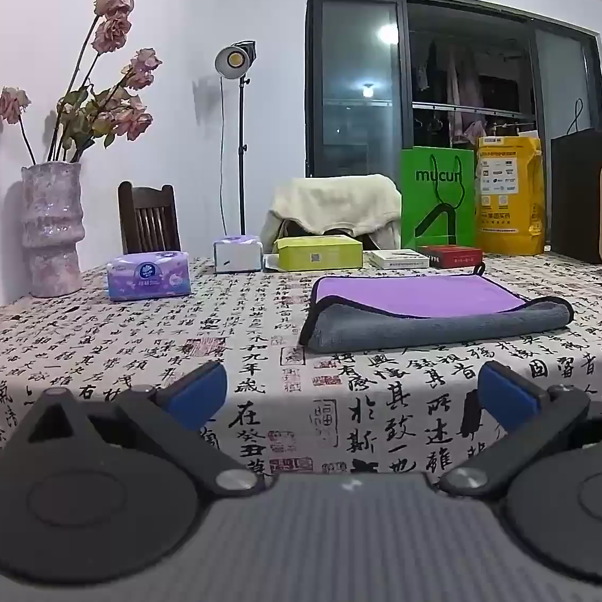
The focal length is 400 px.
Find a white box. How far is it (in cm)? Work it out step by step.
Pixel: (237, 252)
Edge pixels: (213, 255), (261, 252)
Apparent size = sqrt((261 - 213)^2 + (255 - 252)^2) = 48 px
Real size ≈ 9.9 cm
Depth = focal length * real size / apparent size = 400 * 9.9 / 48 = 82.5 cm
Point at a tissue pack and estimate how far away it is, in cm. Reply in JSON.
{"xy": [149, 274], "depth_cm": 54.9}
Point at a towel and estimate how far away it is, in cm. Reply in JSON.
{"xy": [360, 205], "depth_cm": 177.6}
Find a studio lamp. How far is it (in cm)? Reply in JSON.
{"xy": [233, 60], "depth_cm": 179.5}
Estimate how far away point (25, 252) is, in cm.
54.0
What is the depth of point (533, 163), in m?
0.928
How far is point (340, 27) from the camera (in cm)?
227.5
